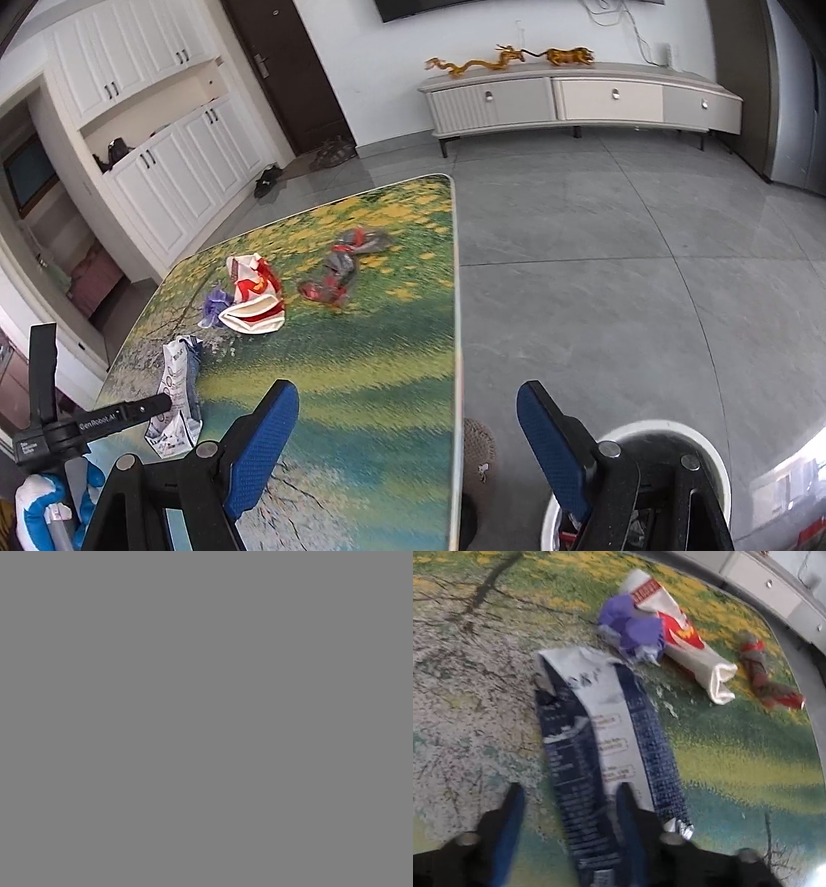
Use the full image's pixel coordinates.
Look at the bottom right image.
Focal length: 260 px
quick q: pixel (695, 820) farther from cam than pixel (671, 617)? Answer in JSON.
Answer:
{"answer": false}
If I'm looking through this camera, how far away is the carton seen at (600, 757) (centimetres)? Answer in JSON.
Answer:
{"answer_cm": 13.1}
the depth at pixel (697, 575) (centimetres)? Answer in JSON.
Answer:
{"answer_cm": 152.4}
